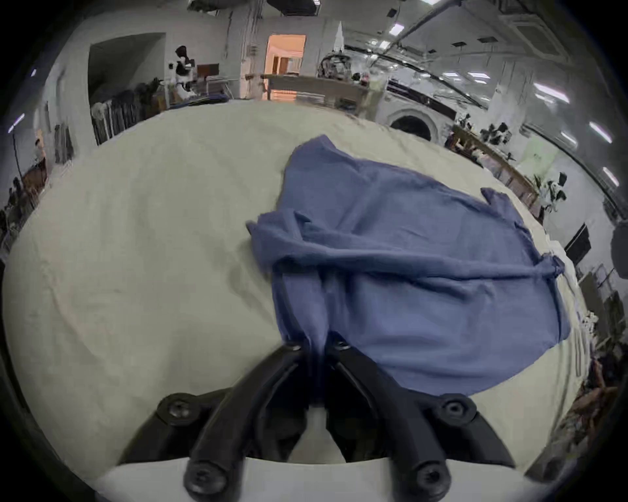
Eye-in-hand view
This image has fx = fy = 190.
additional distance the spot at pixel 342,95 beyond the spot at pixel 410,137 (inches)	19.4
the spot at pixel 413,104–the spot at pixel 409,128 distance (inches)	7.9
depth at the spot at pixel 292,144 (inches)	10.8
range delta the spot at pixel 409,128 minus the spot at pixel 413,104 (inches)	6.7
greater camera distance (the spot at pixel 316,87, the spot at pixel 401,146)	spot at pixel 316,87
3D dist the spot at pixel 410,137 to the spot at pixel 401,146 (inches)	10.0
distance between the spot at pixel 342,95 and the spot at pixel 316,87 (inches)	8.1
